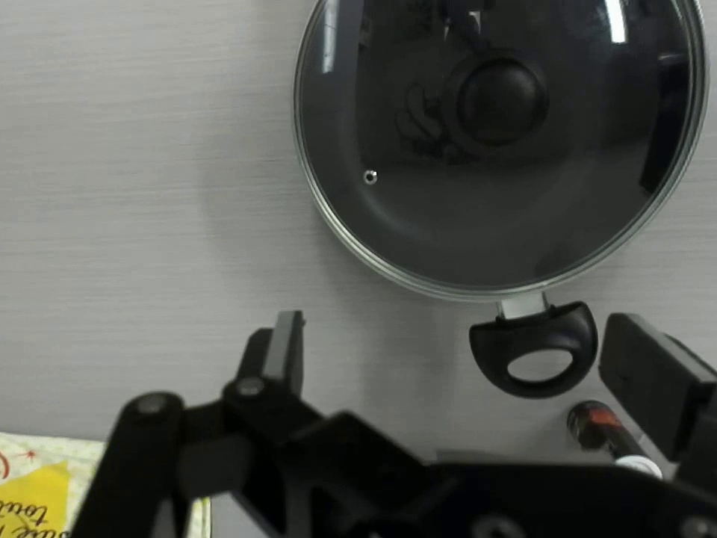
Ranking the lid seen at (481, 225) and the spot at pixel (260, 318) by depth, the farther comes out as the spot at pixel (260, 318).
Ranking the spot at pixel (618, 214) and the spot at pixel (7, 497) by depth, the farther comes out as the spot at pixel (7, 497).
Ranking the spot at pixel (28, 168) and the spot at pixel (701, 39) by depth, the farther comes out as the spot at pixel (28, 168).
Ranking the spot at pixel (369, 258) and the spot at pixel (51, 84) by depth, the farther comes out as the spot at pixel (51, 84).
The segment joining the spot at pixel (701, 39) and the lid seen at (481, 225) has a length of 0.180 m.
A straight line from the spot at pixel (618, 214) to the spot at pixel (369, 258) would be 0.171 m long.
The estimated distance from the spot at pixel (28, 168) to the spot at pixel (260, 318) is 0.253 m.
